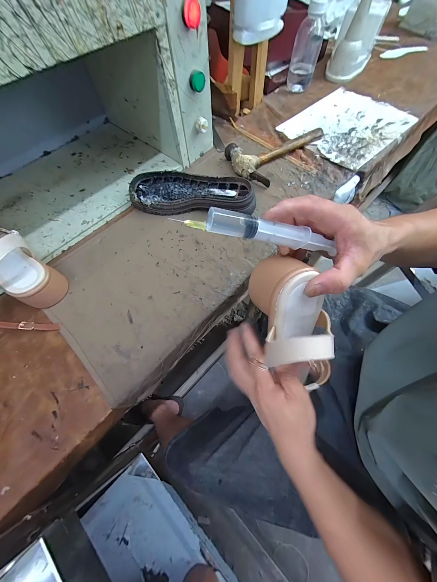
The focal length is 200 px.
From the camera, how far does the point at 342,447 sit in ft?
1.144

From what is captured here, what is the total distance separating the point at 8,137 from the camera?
1.548ft

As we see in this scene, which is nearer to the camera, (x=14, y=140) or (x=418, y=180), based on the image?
(x=14, y=140)

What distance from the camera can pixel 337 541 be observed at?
0.215 m

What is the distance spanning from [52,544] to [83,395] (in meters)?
0.140

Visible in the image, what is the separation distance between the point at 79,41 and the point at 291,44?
60.7 cm

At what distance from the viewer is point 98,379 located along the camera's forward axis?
30.0cm

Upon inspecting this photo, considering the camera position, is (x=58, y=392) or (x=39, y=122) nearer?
(x=58, y=392)

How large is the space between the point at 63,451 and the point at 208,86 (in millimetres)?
656

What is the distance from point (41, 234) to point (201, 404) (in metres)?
0.814

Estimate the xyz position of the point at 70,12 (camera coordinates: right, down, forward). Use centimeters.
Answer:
(-16.9, -31.9, 23.3)

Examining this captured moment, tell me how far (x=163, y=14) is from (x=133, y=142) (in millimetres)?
268

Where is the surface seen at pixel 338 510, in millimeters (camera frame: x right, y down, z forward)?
(127, 231, 215)

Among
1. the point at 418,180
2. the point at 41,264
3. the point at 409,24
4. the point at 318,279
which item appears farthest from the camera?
the point at 418,180

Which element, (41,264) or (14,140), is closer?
(41,264)

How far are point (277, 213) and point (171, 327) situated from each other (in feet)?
0.779

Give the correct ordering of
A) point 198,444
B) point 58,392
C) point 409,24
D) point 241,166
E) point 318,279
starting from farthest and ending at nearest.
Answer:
point 409,24 → point 241,166 → point 198,444 → point 58,392 → point 318,279

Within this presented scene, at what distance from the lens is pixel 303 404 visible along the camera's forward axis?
22.4 cm

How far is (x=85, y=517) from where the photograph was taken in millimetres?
401

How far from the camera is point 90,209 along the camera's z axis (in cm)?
43.1

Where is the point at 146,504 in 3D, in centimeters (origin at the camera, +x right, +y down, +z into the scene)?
(-15.0, 44.8, 42.7)

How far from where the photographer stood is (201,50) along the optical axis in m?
0.359

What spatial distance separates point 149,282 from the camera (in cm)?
36.5
